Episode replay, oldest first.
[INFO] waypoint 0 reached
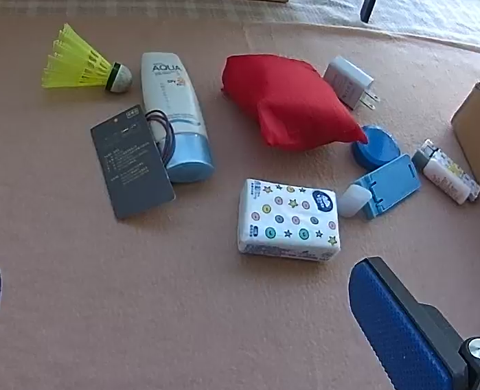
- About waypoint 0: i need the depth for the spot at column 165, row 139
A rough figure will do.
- About 32 centimeters
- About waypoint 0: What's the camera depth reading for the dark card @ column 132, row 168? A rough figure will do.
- About 32 centimeters
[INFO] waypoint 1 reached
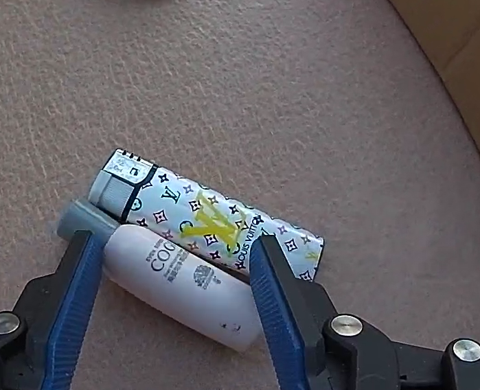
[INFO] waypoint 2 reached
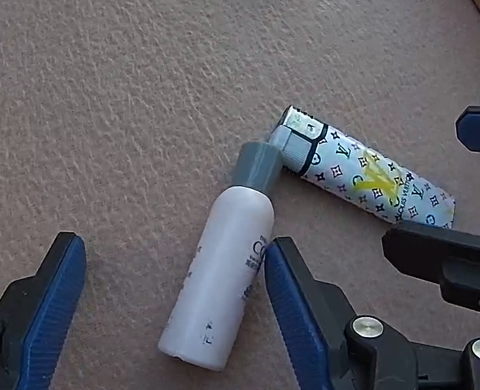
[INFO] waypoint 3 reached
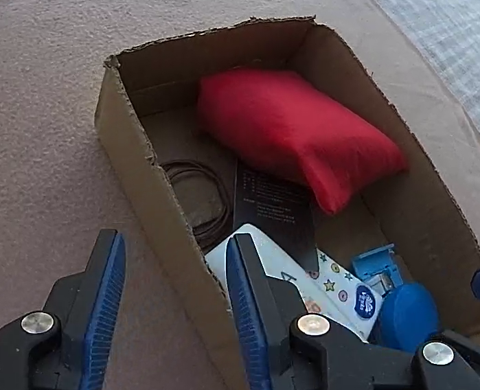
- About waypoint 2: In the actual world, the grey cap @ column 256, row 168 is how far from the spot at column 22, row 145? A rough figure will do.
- About 8 centimeters
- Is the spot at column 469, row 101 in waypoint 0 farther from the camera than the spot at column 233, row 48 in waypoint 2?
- Yep
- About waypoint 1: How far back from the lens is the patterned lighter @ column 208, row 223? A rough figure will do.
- About 14 centimeters
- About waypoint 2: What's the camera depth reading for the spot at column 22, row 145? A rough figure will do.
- About 13 centimeters
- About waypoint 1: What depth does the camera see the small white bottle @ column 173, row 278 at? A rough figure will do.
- About 12 centimeters
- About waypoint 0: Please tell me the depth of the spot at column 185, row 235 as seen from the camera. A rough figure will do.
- About 32 centimeters
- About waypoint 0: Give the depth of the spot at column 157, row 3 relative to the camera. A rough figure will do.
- About 46 centimeters
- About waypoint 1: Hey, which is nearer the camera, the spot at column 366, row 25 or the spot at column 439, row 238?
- The spot at column 439, row 238
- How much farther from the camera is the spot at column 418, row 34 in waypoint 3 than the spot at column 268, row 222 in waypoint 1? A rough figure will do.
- 33 centimeters
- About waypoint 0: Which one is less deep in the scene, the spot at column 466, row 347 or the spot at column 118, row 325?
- The spot at column 466, row 347
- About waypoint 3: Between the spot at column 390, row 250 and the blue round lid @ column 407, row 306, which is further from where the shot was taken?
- The spot at column 390, row 250
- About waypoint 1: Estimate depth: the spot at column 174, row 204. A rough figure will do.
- About 14 centimeters
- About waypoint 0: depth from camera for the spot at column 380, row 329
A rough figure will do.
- About 10 centimeters
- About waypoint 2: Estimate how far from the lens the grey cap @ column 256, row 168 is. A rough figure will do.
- About 13 centimeters
